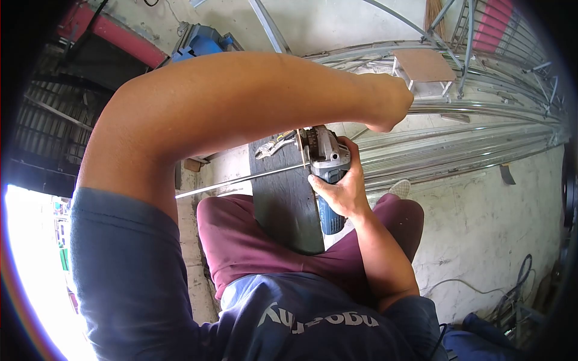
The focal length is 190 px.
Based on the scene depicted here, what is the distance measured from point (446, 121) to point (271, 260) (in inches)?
52.19

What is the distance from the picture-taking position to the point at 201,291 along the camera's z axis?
1.12 m

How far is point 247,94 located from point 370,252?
362 mm

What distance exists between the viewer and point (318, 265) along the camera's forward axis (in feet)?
1.52

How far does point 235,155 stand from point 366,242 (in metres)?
1.16

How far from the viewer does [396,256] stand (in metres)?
0.33

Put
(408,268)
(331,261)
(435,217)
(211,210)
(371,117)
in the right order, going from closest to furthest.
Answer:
1. (371,117)
2. (408,268)
3. (331,261)
4. (211,210)
5. (435,217)

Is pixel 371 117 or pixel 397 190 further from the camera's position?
pixel 397 190

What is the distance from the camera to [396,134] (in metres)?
0.99

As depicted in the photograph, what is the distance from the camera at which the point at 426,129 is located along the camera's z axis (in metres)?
0.91

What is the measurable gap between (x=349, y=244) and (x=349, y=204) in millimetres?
206

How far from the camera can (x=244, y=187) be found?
1.19 meters

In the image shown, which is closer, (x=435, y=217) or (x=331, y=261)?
(x=331, y=261)

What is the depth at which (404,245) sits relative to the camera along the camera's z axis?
0.40m

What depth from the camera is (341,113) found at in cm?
16.7

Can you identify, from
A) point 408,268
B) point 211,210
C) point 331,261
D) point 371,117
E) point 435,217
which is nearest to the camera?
point 371,117

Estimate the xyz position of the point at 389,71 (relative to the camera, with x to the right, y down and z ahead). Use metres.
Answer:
(0.691, -0.819, 1.020)

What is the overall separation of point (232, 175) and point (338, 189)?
1.09 meters

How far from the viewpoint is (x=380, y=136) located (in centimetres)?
100.2

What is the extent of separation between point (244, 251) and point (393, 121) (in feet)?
1.65

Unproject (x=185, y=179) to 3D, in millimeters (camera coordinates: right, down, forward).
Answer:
(-863, -38, 1299)

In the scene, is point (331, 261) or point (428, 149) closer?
point (331, 261)

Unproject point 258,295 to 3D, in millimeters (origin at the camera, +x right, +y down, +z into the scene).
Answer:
(-60, 189, 271)
